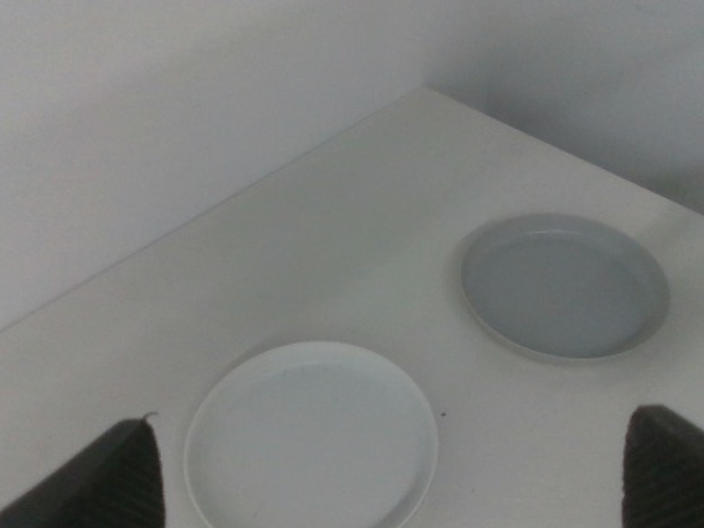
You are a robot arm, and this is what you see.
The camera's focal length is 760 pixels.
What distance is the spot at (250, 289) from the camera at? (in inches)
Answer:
28.8 in from the camera.
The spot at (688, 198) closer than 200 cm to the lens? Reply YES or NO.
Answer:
YES
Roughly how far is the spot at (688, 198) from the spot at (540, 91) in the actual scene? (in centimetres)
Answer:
I get 23.3 cm.
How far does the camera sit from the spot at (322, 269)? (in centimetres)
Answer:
About 74.4 cm from the camera.
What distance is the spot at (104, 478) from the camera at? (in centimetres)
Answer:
Roughly 9.8 cm.
